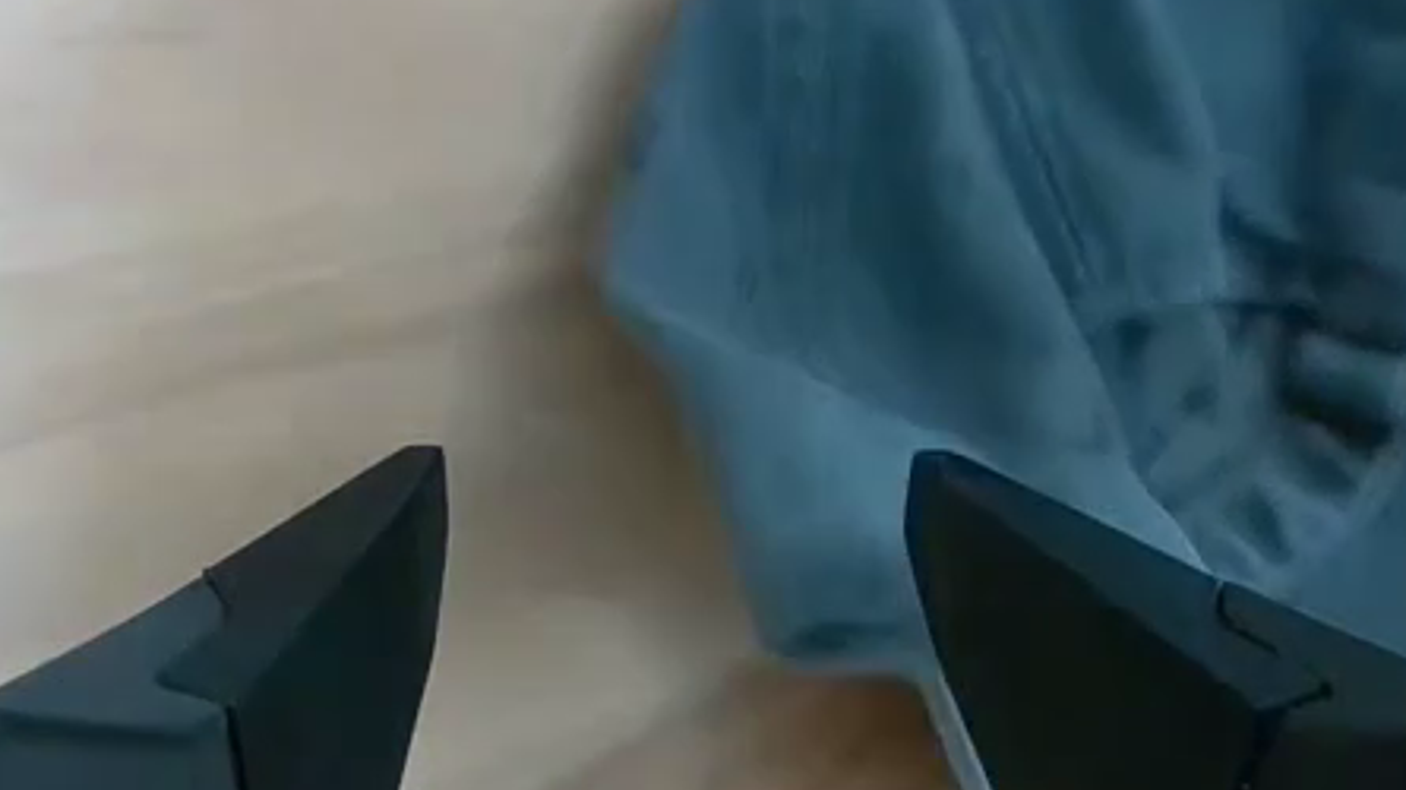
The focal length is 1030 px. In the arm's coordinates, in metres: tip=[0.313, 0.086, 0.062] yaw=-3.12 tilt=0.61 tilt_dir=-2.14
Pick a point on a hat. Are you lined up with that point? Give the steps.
Hat: at (1101, 222)
Spot straight below the gripper: (538, 494)
Offset right in the picture ~ 0.094 m
Offset up in the picture ~ 0.047 m
Picture right, in the arm's axes = (cos(yaw), sin(yaw)) = (cos(-3.12), sin(-3.12)) = (-1.000, -0.022)
Picture up, in the arm's axes = (-sin(yaw), cos(yaw)) = (0.022, -1.000)
Move = offset right * picture right + offset up * picture up = 0.094 * (-1.000, -0.022) + 0.047 * (0.022, -1.000) = (-0.093, -0.049) m
New position = tip + move = (0.313, 0.086) + (-0.093, -0.049) = (0.220, 0.037) m
Distance to move = sqrt((-0.093)**2 + (-0.049)**2) = 0.105 m
Lined up (within 0.02 m)? 0.105 >= 0.02, so no
